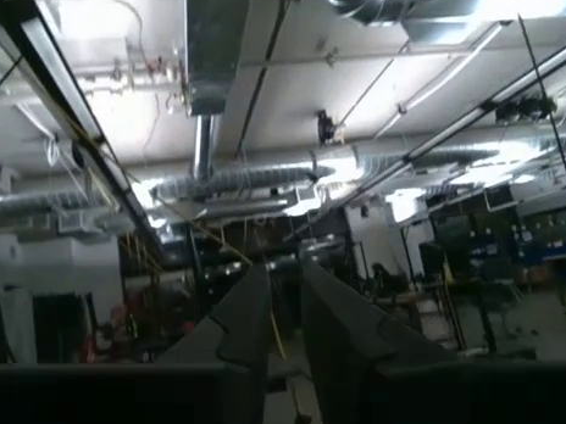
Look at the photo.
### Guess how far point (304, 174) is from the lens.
438.2 cm

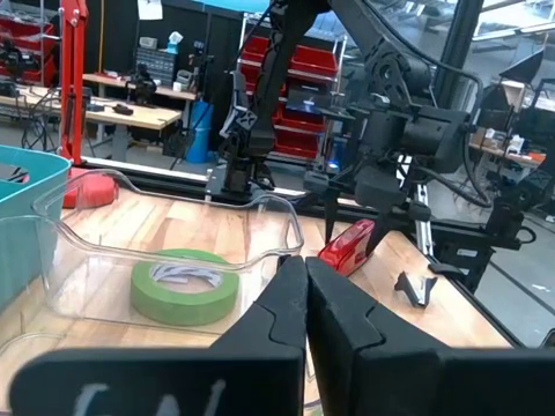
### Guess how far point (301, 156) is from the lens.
442.4 cm

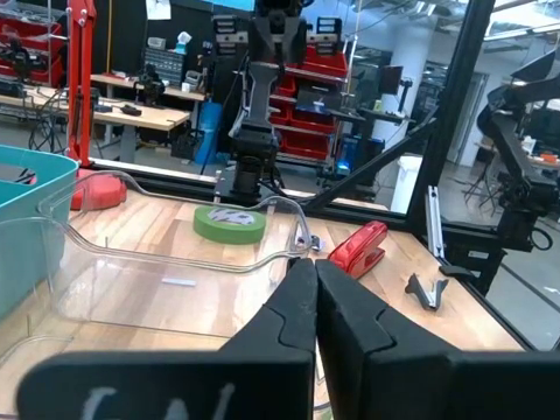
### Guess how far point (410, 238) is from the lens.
76.6 cm

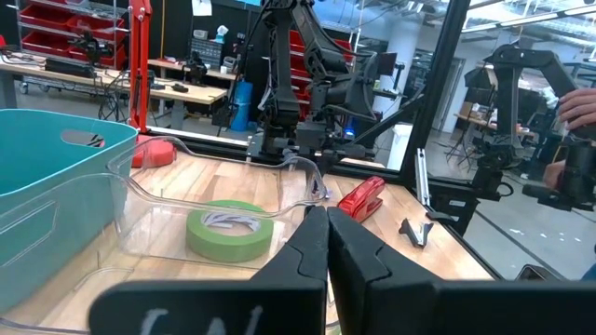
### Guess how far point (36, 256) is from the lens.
26.5 cm

